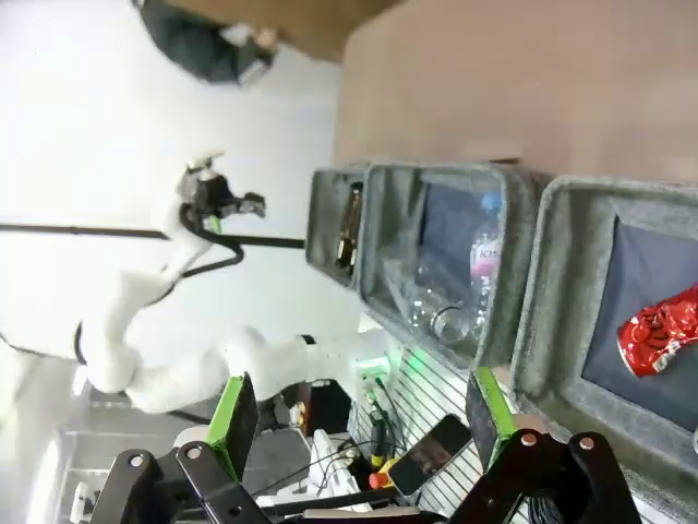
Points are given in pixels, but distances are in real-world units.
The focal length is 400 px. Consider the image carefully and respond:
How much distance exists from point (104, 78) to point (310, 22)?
713 mm

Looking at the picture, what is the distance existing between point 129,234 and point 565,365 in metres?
1.386

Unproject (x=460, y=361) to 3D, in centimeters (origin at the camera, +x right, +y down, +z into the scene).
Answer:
(12.2, 10.1, 42.0)

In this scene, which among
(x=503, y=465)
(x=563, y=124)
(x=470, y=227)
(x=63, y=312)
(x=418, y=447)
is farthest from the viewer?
(x=63, y=312)

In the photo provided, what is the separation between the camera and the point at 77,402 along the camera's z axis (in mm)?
3026

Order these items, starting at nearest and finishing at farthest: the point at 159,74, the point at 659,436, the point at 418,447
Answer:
the point at 659,436 < the point at 418,447 < the point at 159,74

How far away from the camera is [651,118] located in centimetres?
27.6

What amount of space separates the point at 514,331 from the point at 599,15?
1.201ft

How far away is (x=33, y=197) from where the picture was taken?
1098 millimetres

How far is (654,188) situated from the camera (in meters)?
0.217

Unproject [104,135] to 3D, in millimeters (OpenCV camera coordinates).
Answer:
(-836, -457, 1122)

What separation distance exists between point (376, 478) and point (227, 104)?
3.977ft

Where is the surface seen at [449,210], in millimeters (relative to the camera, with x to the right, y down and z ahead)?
(147, -88, 568)

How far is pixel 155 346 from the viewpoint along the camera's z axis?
1.592 meters

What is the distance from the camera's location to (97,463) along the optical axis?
103.04 inches

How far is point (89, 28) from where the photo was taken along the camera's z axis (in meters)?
0.960

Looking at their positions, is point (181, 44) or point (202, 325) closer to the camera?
point (181, 44)

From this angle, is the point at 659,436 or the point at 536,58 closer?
the point at 659,436

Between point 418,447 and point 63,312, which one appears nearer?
point 418,447

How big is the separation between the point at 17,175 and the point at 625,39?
1.667 metres

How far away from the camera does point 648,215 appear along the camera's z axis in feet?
0.912

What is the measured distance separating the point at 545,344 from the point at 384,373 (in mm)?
676

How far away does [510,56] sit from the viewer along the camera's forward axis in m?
0.442
